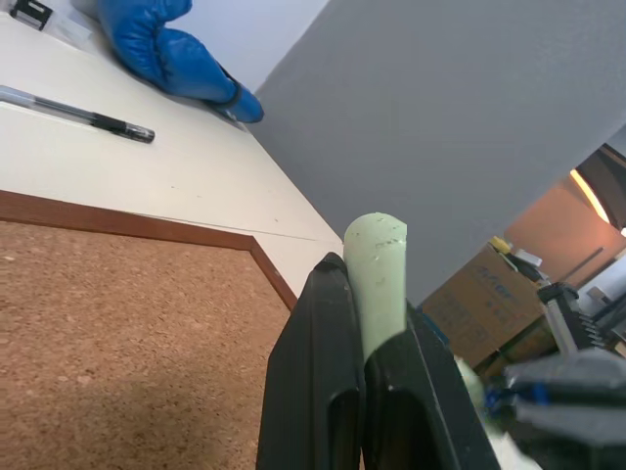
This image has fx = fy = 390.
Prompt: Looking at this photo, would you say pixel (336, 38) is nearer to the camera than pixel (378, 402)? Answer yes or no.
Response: no

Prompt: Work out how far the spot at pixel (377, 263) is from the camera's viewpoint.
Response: 3 inches

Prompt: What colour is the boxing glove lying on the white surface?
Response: blue

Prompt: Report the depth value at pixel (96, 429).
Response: 5 inches

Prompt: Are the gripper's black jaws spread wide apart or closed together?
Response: closed together

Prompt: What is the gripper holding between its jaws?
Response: a pale green, round-ended cylindrical object

